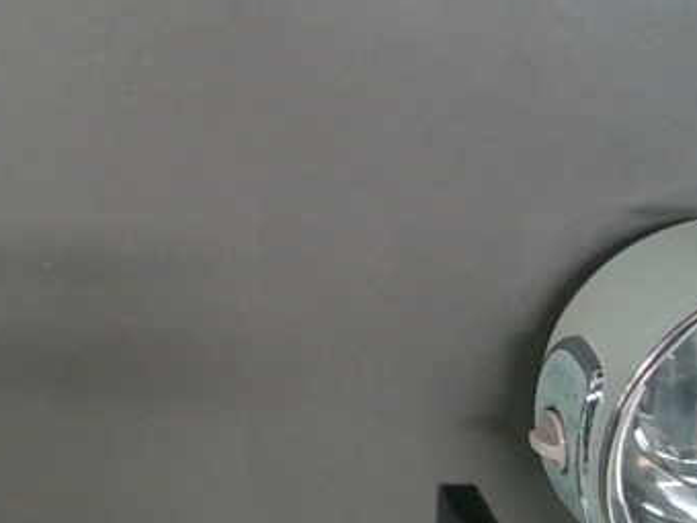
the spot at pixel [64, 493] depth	60.8 cm
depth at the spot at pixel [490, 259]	58.3 cm
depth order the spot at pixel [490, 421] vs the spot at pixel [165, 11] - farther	The spot at pixel [490, 421]
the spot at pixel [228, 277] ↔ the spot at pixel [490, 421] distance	22.4 cm
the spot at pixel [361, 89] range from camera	54.3 cm
